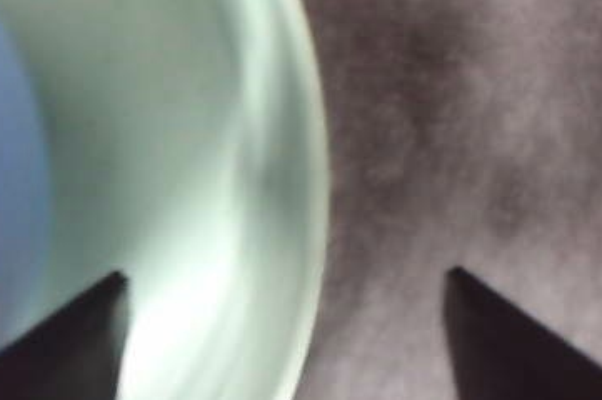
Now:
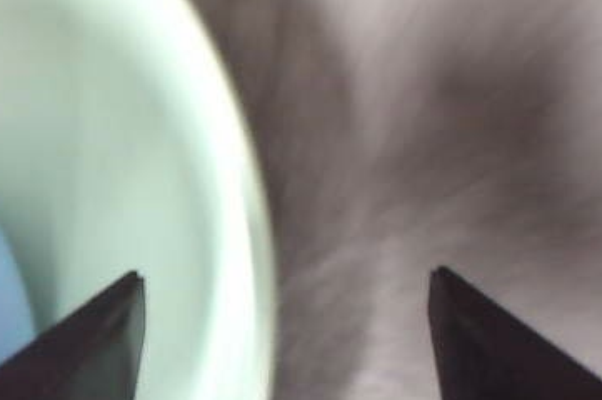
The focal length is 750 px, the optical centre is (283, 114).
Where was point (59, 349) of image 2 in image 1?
on the gripper
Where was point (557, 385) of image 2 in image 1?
on the gripper
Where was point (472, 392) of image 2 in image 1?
on the gripper
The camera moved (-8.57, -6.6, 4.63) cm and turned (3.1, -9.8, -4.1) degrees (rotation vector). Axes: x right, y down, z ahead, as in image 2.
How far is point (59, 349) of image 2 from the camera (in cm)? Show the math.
Match in image 1: it moves with the camera, so can't triangulate
Depth by eye ≈ 9.4 cm
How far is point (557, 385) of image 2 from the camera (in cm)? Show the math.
Match in image 1: it moves with the camera, so can't triangulate
Depth by eye ≈ 8.4 cm
